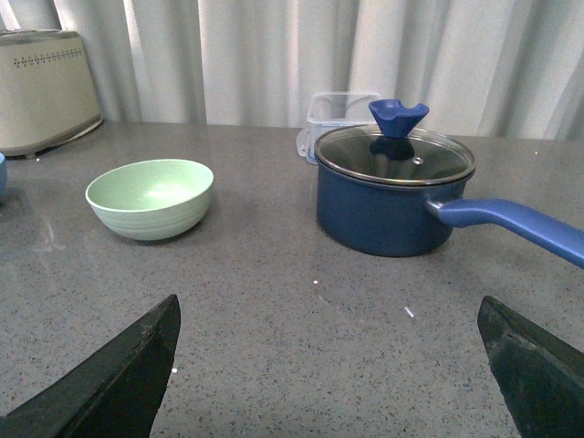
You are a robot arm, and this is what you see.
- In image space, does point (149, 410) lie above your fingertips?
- No.
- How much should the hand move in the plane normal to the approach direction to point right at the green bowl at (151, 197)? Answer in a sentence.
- It's 0.190m to the left and 0.133m down in the gripper's frame.
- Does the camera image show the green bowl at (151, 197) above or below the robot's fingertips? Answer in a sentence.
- The green bowl at (151, 197) appears above the robot's fingertips in the camera image.
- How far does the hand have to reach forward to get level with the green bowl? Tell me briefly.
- 0.341m in the pointing direction.
